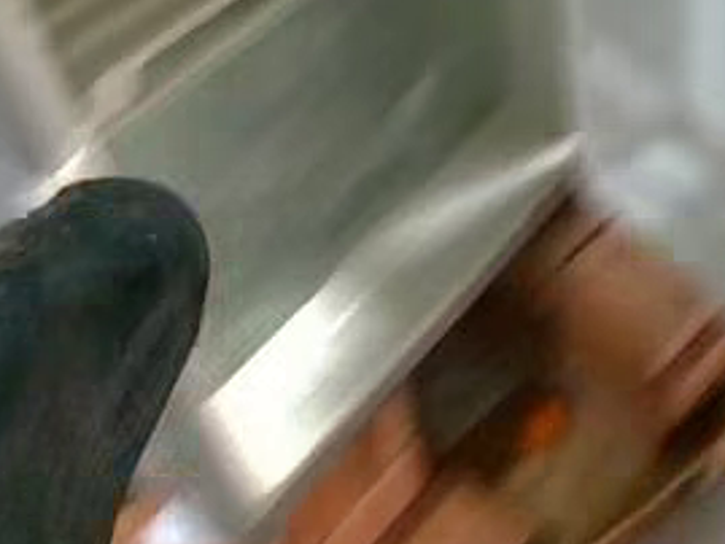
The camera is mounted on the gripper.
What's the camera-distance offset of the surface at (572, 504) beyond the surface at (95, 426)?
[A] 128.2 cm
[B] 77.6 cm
[B] 77.6 cm
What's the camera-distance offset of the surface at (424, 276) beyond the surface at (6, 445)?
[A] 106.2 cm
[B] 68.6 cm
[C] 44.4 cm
[B] 68.6 cm
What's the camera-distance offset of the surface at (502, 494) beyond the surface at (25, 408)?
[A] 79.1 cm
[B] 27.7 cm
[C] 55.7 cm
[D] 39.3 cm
[A] 79.1 cm
